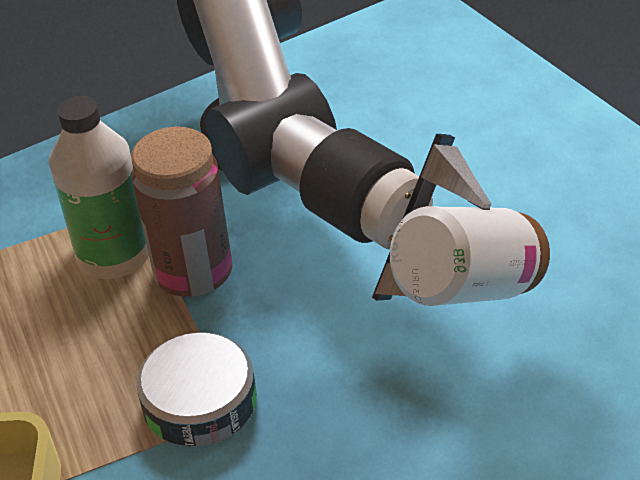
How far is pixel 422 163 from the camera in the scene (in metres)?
1.054

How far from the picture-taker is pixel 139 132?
1.109 metres

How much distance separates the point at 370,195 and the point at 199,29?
0.239 meters

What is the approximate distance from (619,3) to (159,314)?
69.76 inches

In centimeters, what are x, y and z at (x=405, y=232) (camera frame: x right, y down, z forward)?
(5.7, -0.5, 77.7)

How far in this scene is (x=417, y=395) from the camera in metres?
0.865

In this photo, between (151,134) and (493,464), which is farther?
(151,134)

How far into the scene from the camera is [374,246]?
0.980 m

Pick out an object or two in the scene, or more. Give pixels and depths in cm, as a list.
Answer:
- jar (182, 211): 87.6 cm

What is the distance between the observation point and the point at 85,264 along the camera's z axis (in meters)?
0.964

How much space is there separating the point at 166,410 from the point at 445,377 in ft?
0.688

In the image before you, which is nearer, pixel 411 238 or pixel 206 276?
pixel 411 238

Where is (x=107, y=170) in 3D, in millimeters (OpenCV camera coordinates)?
(-163, -53, 897)

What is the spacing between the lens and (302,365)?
0.892m

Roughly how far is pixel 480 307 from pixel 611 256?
0.123 meters

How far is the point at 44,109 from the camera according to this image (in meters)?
2.287

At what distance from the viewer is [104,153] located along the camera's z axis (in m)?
0.895

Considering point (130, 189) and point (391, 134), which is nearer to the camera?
point (130, 189)
